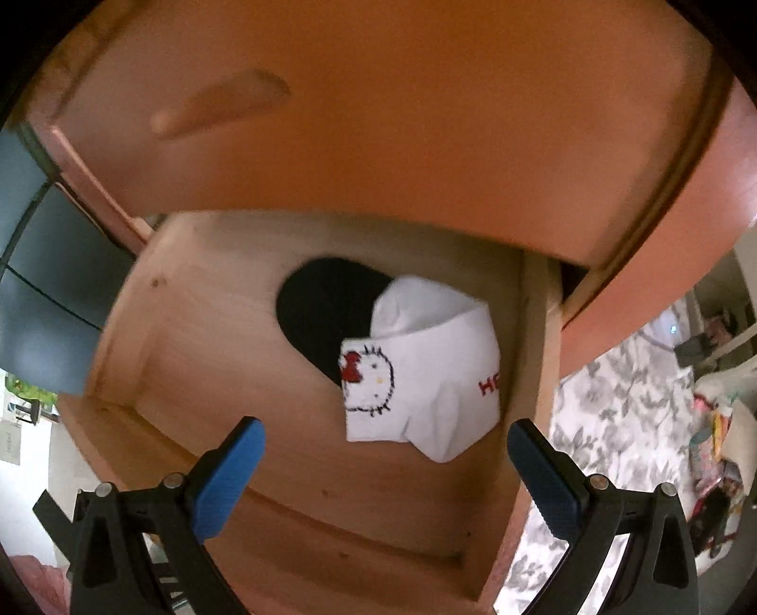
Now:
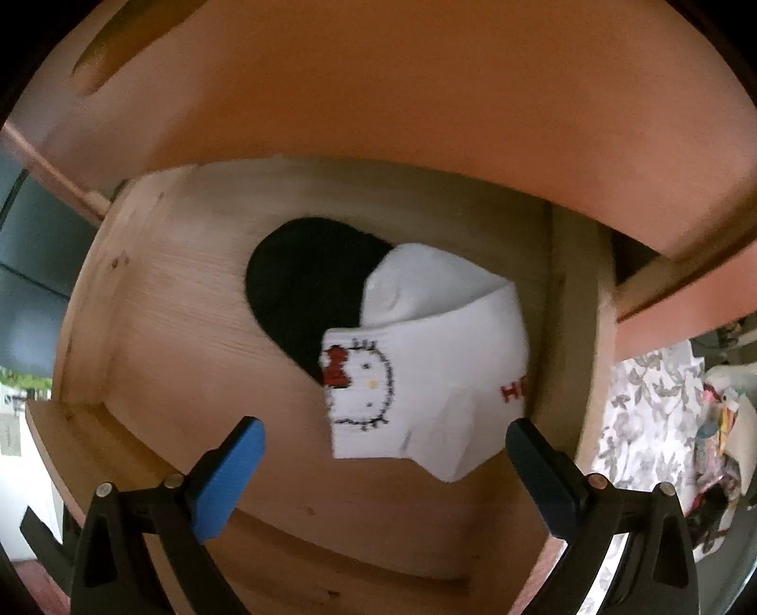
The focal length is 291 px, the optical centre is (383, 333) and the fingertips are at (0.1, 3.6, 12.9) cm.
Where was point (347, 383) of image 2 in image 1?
[359, 379]
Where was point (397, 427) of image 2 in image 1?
[398, 414]
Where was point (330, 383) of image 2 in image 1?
[346, 379]
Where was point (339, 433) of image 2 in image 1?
[352, 418]
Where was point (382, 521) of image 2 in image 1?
[386, 499]
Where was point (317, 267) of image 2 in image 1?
[335, 293]
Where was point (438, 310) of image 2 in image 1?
[429, 323]
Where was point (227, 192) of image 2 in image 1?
[258, 233]
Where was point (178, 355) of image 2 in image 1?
[211, 360]
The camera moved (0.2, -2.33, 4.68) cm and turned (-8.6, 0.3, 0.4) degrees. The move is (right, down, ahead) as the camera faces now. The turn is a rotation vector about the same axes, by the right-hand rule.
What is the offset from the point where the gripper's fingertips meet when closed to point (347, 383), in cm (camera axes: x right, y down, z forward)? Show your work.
Match in image 1: (359, 379)
Lens distortion: small
With the camera's turn undone = (359, 379) rotated by (8.6, -0.3, -0.4) degrees = (358, 335)
Disparity in y = 335 - 383 = -48 px
Pixels from centre = 335 - 333 = 2 px
Depth = (focal length × move down - pixels from centre × move ahead) / disparity = (291 × (-2.33) - 2 × 4.68) / (-48) = (-678.03 - 9.36) / (-48) = -687.39 / (-48) = 14.3 cm
Right of the camera = (x - centre x) × depth / focal length = (347 - 383) × 14.3 / 291 = -1.8 cm
Down from the camera = (y - centre y) × depth / focal length = (383 - 333) × 14.3 / 291 = 2.5 cm
From the fingertips = (right, down, depth) - fingertips = (-1.8, 2.5, 14.3) - (0.1, 3.6, 12.9) = (-1.9, -1.1, 1.4) cm
Between the fingers? no
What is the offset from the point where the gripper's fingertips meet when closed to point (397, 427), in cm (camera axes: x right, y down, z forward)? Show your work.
Match in image 1: (398, 414)
Lens distortion: small
With the camera's turn undone = (398, 414) rotated by (8.6, -0.3, -0.4) degrees = (396, 368)
Disparity in y = 368 - 427 = -59 px
Pixels from centre = 368 - 333 = 35 px
Depth = (focal length × move down - pixels from centre × move ahead) / disparity = (291 × (-2.33) - 35 × 4.68) / (-59) = (-678.03 - 163.8) / (-59) = -841.83 / (-59) = 14.3 cm
Right of the camera ≈ 0.7 cm
Down from the camera ≈ 4.8 cm
From the fingertips = (right, down, depth) - fingertips = (0.7, 4.8, 14.3) - (0.1, 3.6, 12.9) = (0.6, 1.2, 1.4) cm
Between the fingers? maybe
